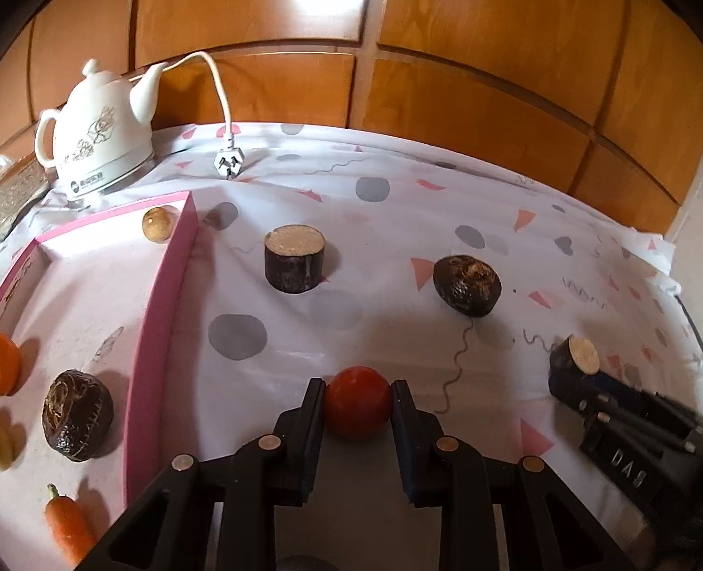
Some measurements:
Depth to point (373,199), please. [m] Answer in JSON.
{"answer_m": 0.256}
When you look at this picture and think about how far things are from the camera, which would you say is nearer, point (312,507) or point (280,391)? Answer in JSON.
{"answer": "point (312,507)"}
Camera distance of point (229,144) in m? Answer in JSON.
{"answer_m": 0.263}
